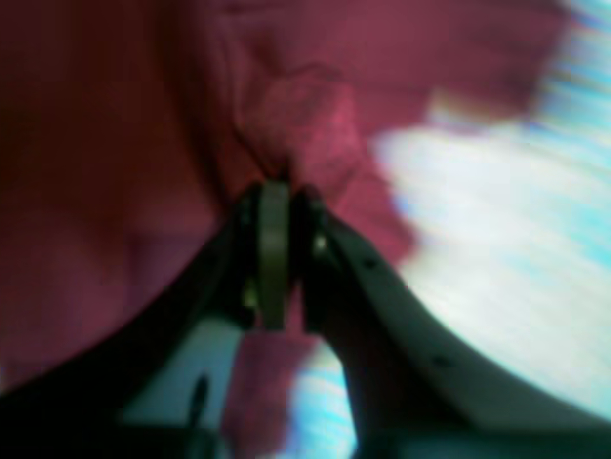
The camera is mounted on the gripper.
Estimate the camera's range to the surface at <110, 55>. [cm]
14.6 cm

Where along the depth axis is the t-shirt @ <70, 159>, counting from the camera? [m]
0.150 m

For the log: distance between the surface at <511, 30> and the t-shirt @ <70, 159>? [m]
0.254 m

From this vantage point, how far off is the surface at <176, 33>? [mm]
150 mm

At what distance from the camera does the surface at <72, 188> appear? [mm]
152 mm

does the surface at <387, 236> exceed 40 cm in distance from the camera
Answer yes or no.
no

